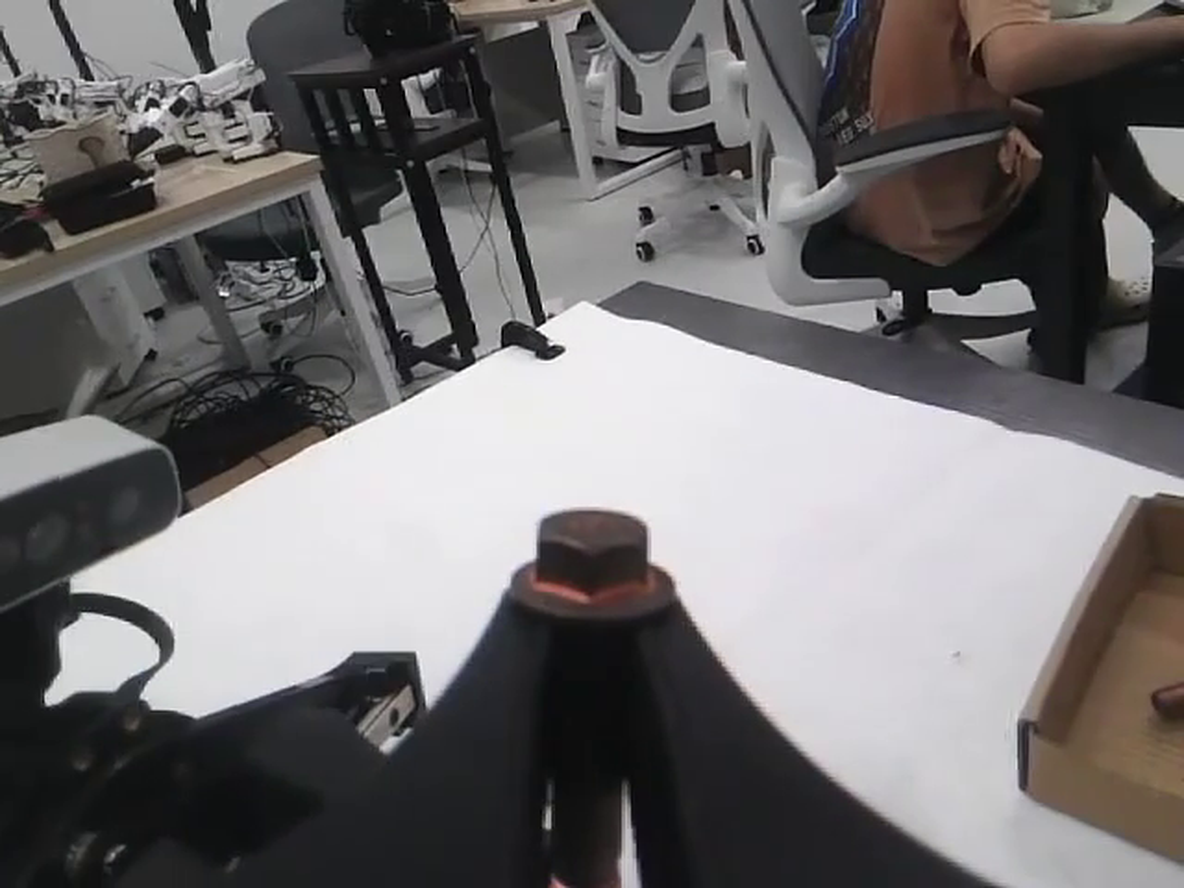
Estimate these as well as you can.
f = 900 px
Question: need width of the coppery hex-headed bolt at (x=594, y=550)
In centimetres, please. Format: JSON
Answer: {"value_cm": 1.3}

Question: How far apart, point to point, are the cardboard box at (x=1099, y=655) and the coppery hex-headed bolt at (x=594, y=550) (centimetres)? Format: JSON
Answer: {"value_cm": 37.3}

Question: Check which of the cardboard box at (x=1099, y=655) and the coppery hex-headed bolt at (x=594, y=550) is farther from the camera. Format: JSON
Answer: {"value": "cardboard box"}

